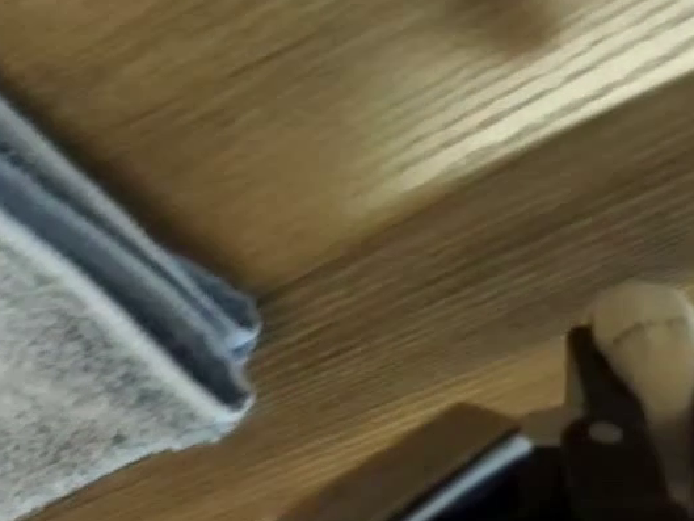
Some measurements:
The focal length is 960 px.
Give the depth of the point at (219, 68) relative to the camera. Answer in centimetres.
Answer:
18.4 centimetres
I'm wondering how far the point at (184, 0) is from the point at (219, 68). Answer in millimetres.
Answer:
15 millimetres
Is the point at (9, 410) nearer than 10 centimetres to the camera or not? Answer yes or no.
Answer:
no
